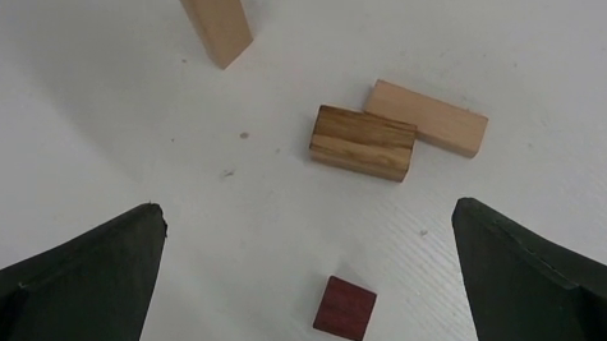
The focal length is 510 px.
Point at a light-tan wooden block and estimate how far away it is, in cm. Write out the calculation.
Pixel: (455, 129)
Endpoints: (369, 98), (481, 138)
Size in the image = sqrt((481 - 369)**2 + (138 - 98)**2) = 119 px
Actual size ~ 7.3 cm
Distance from the camera = focal length * actual size / size in the image = 510 * 7.3 / 119 = 31.3 cm
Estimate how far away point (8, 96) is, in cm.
34.3
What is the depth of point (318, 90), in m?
0.337
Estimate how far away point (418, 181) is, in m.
0.317
